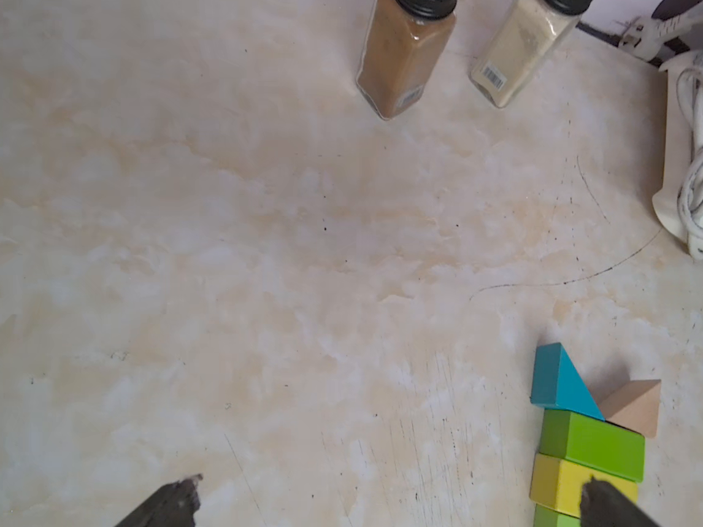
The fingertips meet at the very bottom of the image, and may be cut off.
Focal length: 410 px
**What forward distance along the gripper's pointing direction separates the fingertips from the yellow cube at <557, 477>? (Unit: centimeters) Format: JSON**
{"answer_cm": 11.8}

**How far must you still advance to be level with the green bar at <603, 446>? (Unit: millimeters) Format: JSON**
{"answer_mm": 134}

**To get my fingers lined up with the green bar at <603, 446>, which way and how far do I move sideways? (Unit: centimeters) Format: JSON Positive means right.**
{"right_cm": 14.9}

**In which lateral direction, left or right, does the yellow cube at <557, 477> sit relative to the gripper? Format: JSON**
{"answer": "right"}

